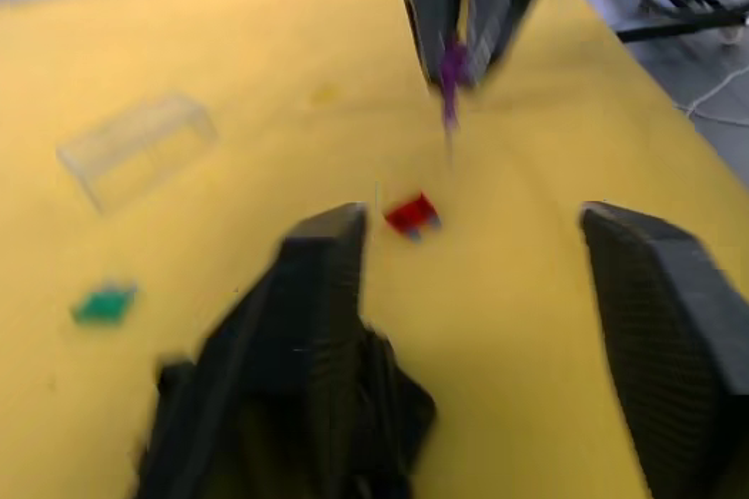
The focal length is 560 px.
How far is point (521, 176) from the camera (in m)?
0.243
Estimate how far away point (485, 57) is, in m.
0.113
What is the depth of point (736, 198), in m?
0.218
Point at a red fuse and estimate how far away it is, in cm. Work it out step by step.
Location: (411, 214)
Edges: (394, 229), (432, 205)
Size in pixels = sqrt((432 - 394)^2 + (229 - 205)^2) = 45 px
True size ≈ 1.9 cm
Distance from the camera = focal length * true size / size in pixels = 560 * 1.9 / 45 = 23.6 cm
